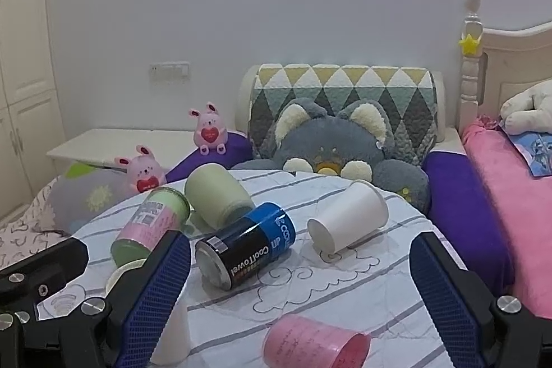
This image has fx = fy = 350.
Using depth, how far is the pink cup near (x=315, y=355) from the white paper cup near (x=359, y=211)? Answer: 219 mm
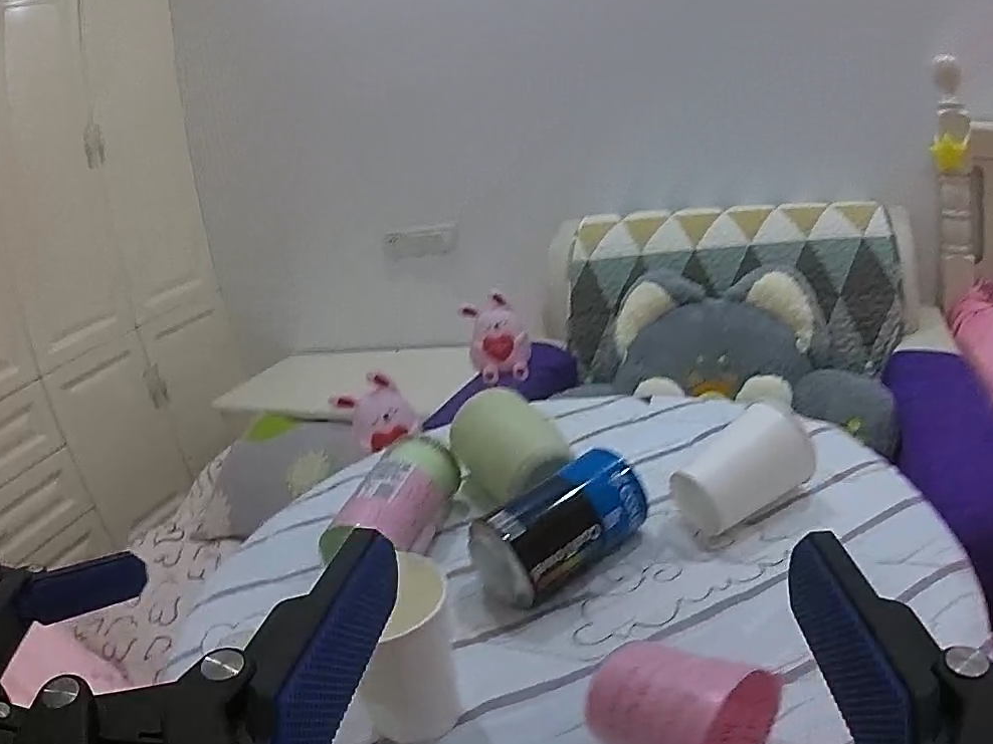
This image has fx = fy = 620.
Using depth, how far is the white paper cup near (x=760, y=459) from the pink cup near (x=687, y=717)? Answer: 218 mm
